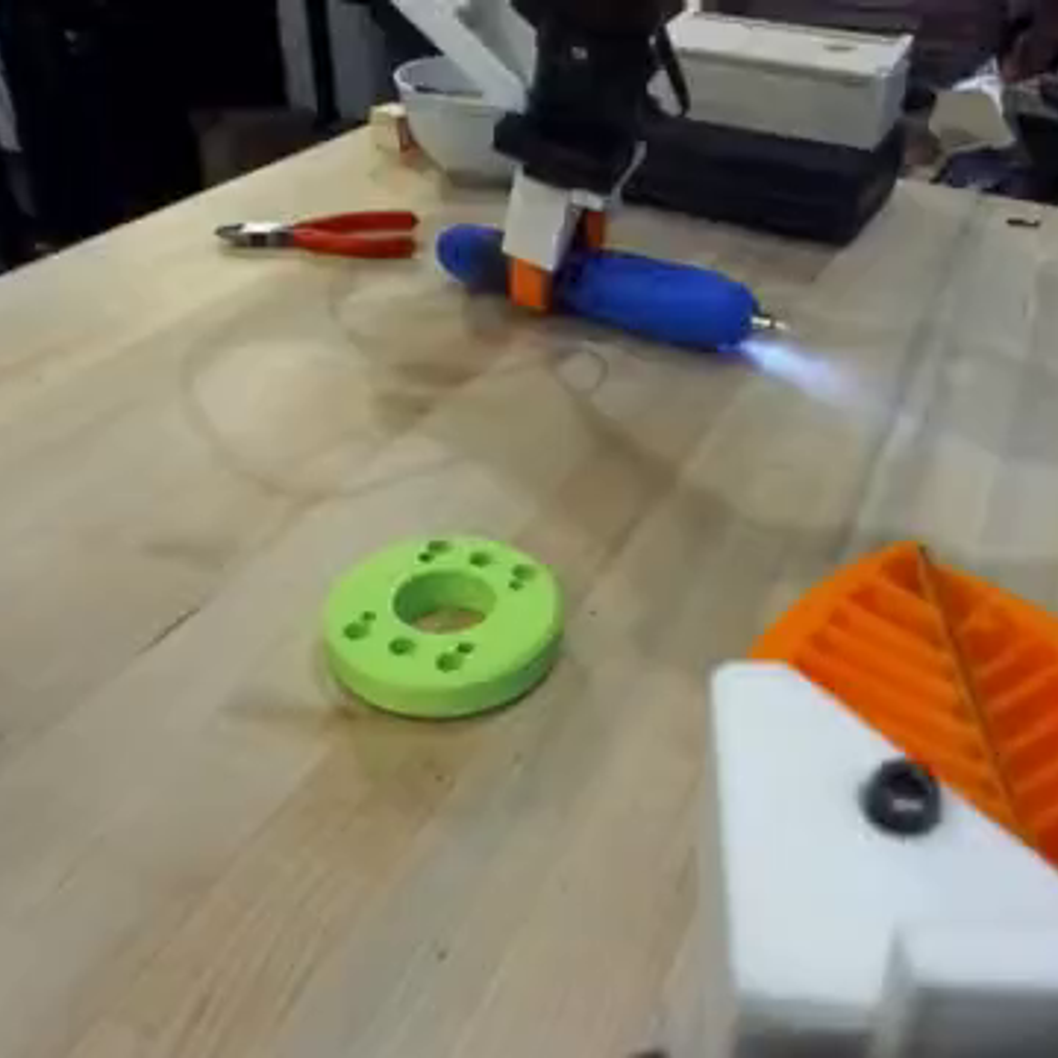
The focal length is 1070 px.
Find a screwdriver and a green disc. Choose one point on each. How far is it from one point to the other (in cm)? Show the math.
Screwdriver: pixel (665, 304), depth ≈ 62.4 cm
Green disc: pixel (445, 615), depth ≈ 42.1 cm
Difference in the image plane ≈ 18.9 cm
Depth difference = 62.4 − 42.1 = 20.3 cm
Distance = √(difference in the image plane² + depth difference²) = √(18.9² + 20.3²) = 27.7 cm
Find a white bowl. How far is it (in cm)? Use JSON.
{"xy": [451, 116], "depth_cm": 79.6}
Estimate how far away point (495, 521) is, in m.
0.48
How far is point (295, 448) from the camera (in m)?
0.52
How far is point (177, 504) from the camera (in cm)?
47.8
